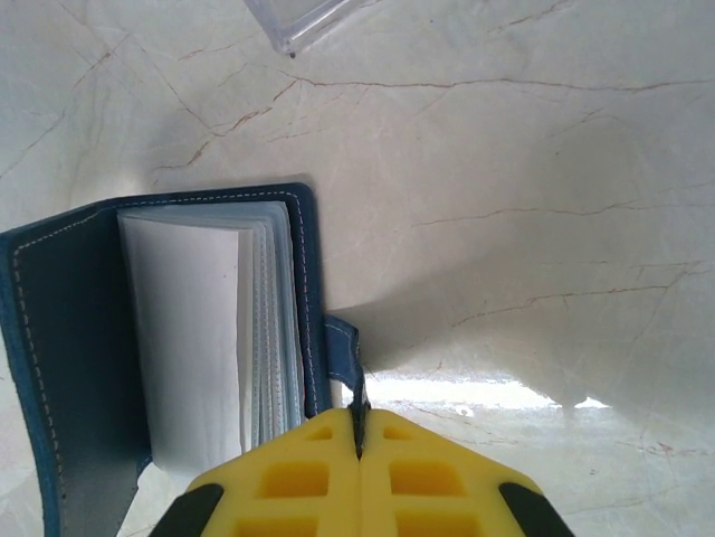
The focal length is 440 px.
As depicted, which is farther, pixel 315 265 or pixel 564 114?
pixel 315 265

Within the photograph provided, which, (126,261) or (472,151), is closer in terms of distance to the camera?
(472,151)

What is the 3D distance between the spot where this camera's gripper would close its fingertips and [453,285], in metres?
0.048

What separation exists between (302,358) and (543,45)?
105 mm

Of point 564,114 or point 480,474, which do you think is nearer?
point 480,474

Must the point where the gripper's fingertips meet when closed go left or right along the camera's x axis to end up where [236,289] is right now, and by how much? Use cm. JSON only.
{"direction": "left", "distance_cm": 3.6}

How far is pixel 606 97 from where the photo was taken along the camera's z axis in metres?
0.095

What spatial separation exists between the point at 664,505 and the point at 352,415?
0.274 ft

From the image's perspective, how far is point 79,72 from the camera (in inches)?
6.56

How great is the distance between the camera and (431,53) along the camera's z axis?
10.9cm

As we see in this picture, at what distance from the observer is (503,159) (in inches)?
4.19

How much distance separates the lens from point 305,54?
4.88 inches

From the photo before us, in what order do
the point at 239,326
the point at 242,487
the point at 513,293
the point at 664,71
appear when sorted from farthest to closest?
1. the point at 239,326
2. the point at 513,293
3. the point at 664,71
4. the point at 242,487

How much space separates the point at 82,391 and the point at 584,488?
14.0cm

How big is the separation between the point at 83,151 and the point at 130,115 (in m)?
0.032

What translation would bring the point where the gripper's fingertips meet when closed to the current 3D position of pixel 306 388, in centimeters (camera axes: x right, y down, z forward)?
(-1.6, 0.2, 4.5)

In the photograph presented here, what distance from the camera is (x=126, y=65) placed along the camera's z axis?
0.509ft

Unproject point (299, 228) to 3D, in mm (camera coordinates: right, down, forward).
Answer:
(-16, -12, 131)

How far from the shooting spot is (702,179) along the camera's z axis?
9.0cm

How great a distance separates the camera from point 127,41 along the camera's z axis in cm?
15.3

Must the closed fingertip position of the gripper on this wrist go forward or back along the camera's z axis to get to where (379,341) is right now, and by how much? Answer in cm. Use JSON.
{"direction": "forward", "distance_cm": 3.9}

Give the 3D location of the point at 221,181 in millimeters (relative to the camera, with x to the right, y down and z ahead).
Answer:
(-44, -29, 146)

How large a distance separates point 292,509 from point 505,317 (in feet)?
0.249

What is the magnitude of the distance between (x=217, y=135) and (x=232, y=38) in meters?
0.030

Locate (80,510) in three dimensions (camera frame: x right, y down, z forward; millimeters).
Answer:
(-73, 65, 117)

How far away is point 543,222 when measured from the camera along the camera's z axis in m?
0.105

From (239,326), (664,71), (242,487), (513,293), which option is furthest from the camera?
(239,326)
